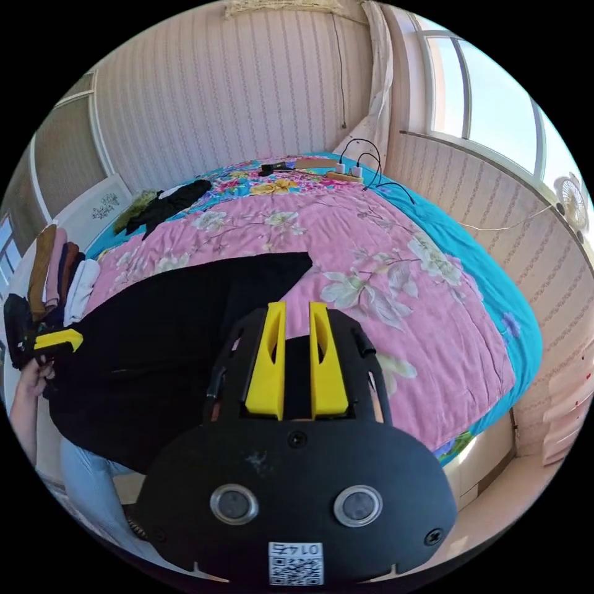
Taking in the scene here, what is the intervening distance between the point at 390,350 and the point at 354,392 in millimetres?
143

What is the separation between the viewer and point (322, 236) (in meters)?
0.322

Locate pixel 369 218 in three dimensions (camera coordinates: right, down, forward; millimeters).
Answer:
(169, -198, 360)

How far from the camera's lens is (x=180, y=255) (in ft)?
1.091

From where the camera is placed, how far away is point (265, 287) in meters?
0.248

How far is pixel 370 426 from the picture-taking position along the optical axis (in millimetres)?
45

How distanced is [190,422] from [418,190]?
4.561ft

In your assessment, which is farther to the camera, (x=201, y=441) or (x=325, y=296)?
(x=325, y=296)

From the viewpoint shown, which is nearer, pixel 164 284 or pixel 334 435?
pixel 334 435

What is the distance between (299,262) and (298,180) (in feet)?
1.634

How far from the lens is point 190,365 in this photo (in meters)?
0.183

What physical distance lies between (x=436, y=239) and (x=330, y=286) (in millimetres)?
296

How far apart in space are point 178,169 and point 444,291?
163.5 centimetres

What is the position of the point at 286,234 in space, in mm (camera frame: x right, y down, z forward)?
(-22, -135, 331)

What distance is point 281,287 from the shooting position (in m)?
0.247

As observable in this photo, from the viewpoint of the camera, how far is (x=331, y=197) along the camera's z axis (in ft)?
1.392

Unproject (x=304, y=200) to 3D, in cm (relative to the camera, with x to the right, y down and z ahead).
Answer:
(1.9, -27.6, 42.5)

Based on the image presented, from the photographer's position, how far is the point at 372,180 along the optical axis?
0.536 m

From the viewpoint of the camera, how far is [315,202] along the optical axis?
401mm

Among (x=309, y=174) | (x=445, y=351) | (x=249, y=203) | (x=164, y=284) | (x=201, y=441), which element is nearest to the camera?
(x=201, y=441)

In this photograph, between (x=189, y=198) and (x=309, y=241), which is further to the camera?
(x=189, y=198)

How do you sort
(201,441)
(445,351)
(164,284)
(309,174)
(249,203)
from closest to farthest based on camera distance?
(201,441) < (445,351) < (164,284) < (249,203) < (309,174)

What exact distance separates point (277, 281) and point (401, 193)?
549 mm
